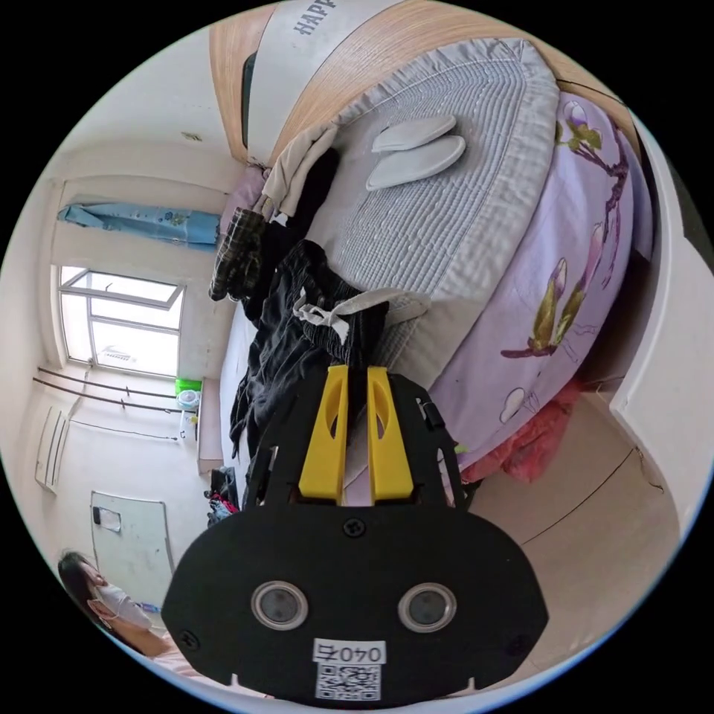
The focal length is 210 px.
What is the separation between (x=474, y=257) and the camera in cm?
13.0

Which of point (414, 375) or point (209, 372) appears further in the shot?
point (209, 372)

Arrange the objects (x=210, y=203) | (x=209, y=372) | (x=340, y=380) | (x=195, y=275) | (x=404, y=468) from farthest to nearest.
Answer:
1. (x=209, y=372)
2. (x=195, y=275)
3. (x=210, y=203)
4. (x=340, y=380)
5. (x=404, y=468)

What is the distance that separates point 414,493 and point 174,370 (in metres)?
3.019

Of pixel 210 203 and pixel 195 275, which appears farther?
pixel 195 275

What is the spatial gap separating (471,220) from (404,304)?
92 mm

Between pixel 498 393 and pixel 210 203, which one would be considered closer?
pixel 498 393

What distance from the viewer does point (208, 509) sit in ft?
4.346

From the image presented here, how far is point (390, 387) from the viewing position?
3.97 inches

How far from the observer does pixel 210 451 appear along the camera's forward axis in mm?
1539

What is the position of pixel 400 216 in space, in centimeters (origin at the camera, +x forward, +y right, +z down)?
(18.9, 4.5, -15.9)

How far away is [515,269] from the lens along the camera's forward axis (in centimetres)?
11.1

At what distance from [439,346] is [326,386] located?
0.317 feet

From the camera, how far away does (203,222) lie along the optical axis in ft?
3.911

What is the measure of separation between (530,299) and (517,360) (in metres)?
0.042

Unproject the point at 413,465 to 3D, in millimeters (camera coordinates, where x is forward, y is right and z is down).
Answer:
(65, 19, 35)

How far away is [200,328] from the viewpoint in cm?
183.1

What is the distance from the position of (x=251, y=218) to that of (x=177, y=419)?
2456 millimetres

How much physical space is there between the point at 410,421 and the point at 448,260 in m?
0.134

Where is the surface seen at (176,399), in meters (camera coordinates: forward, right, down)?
(1.806, -2.057, 0.405)

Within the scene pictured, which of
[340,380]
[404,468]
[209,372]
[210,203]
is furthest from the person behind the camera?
[209,372]

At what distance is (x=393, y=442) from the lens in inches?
2.91

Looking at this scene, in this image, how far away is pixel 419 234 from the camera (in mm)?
170
